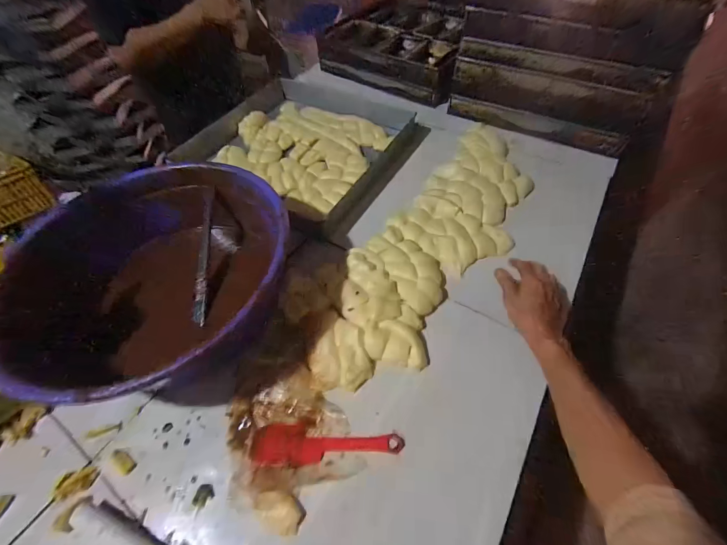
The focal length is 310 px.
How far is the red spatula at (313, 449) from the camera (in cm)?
42.5
